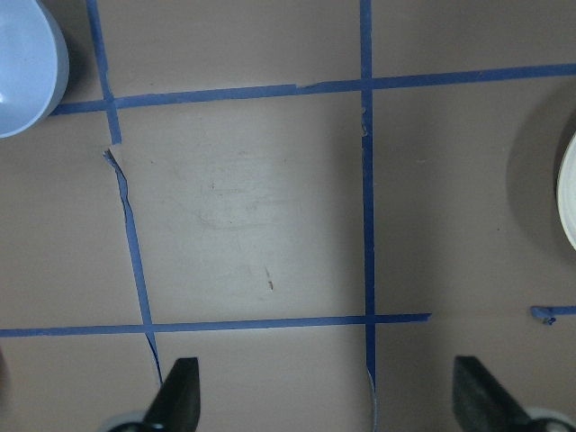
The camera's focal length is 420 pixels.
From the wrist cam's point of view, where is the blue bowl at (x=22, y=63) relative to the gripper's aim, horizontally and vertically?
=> left 0.264 metres and up 0.174 metres
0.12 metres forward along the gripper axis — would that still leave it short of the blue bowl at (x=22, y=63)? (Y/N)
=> Y
